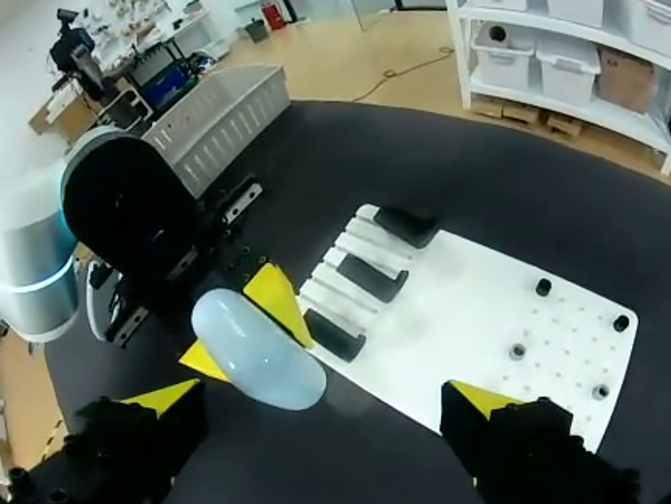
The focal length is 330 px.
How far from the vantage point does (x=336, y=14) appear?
122.87 inches

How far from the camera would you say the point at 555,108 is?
1189 mm

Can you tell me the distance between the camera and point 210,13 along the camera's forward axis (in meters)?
3.175

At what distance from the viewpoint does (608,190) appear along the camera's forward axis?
25.9 cm

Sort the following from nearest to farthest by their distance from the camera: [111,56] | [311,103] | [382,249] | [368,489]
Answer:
1. [368,489]
2. [382,249]
3. [311,103]
4. [111,56]

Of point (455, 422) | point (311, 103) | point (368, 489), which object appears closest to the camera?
point (455, 422)

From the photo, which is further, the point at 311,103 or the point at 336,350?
the point at 311,103

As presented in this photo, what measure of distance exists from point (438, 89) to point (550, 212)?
1.758 m

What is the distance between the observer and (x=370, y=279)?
27.2 cm

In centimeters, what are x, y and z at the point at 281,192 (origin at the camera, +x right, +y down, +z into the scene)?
(-6.8, -7.7, 41.3)

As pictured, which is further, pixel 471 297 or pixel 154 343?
pixel 154 343

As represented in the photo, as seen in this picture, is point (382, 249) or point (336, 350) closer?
point (336, 350)

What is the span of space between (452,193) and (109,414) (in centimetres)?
33.4

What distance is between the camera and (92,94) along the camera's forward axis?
1.586 m

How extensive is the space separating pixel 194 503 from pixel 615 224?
0.495 m

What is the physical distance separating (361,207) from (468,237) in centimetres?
12.0

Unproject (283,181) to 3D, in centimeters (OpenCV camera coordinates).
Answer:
(-6.8, -9.4, 42.5)

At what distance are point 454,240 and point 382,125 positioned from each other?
0.219 m

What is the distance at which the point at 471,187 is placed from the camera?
1.052 ft

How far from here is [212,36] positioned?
334.7 cm

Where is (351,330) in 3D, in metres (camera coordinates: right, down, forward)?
(0.014, 0.066, 0.273)

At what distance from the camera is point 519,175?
309 millimetres

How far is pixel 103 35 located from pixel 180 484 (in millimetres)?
4215
